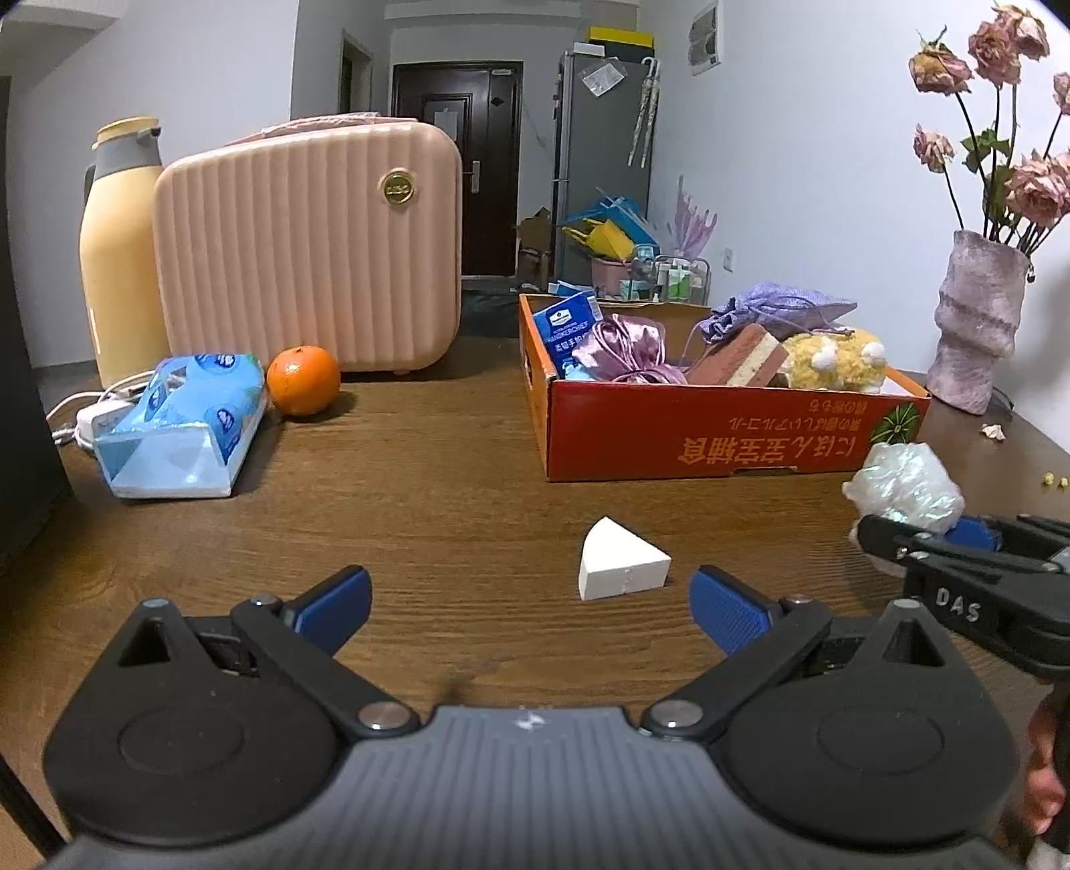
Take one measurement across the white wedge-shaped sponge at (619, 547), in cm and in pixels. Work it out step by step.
True size ≈ 3.7 cm
Opposite edges: (616, 522), (627, 593)
Size in the image = √((627 - 616)² + (593 - 522)²) = 72 px
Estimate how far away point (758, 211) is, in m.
1.480
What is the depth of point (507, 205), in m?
4.285
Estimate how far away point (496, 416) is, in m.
0.403
